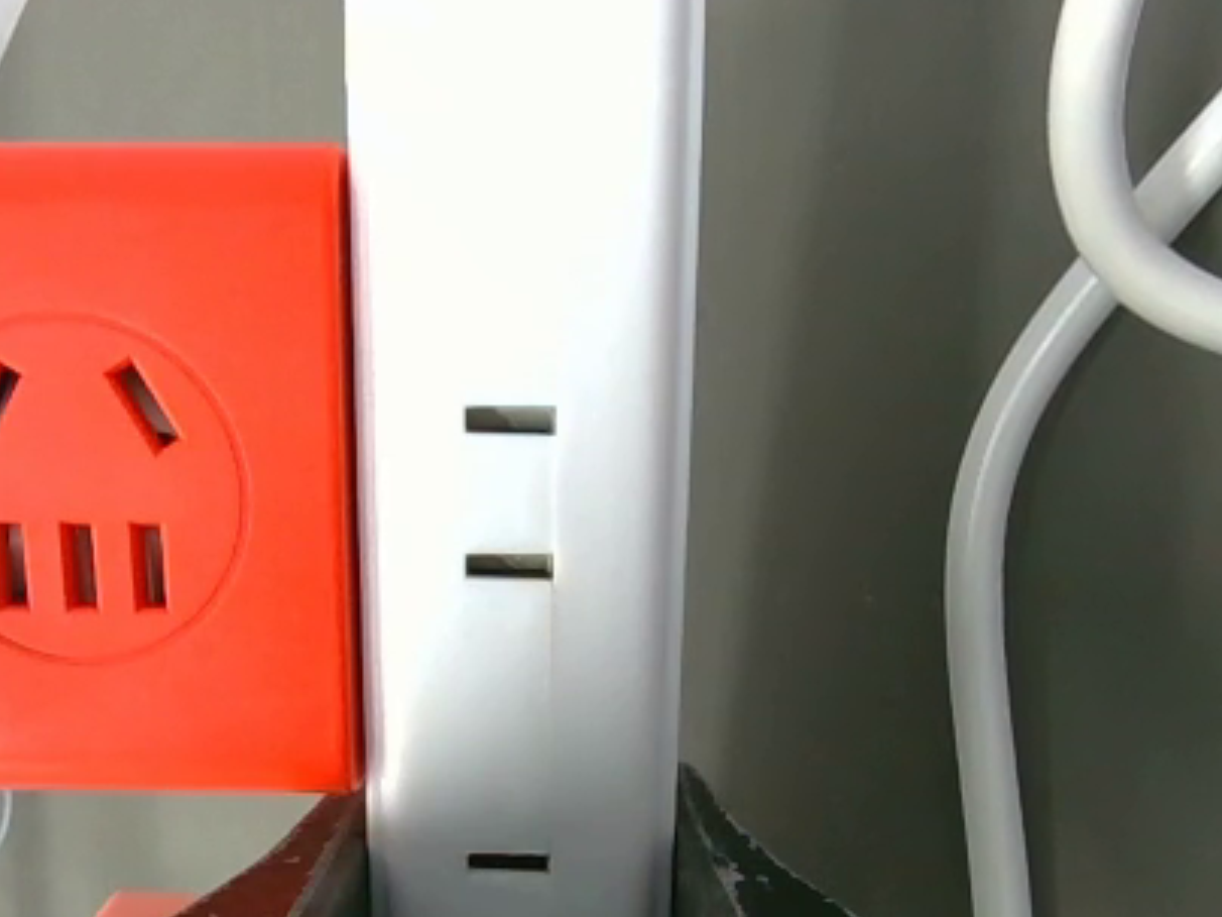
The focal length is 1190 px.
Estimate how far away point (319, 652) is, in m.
0.110
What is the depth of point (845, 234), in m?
0.172
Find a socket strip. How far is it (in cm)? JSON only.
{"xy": [527, 31], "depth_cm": 9.5}
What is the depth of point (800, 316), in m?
0.180
